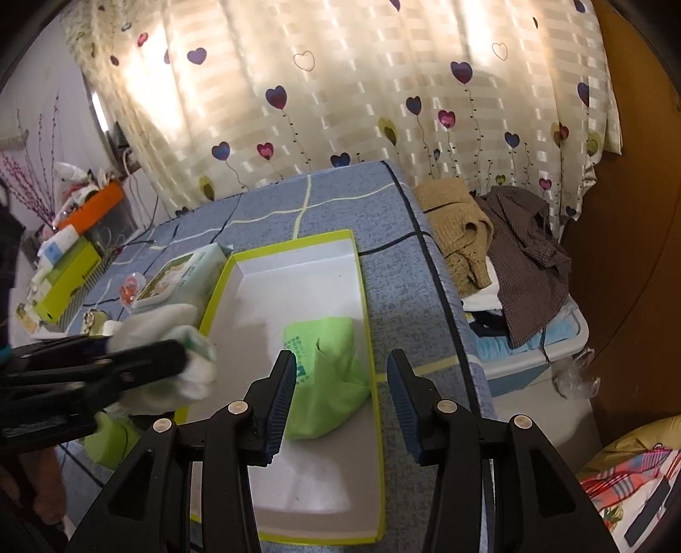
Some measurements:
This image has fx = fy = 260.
[request] ok so the tray near (298, 242) and the spot at (154, 249), which one is further away from the camera in this shot
[reply] The spot at (154, 249)
[request] How far away from the viewer does the spot at (232, 192) sit?
[reply] Around 583 mm
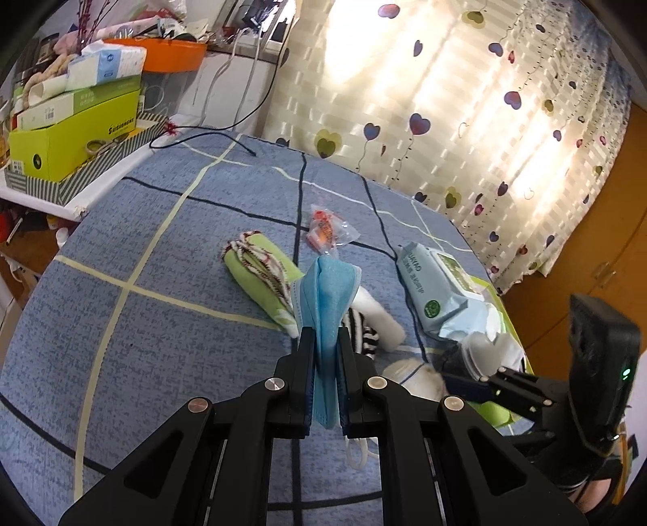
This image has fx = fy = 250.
[request] ok so the spot at (284, 430) and the folded blue face mask near (330, 291), which one is further away from the camera in this shot
[reply] The folded blue face mask near (330, 291)
[request] How far away from the viewer does the spot at (318, 110) sit?
[reply] Around 510 mm
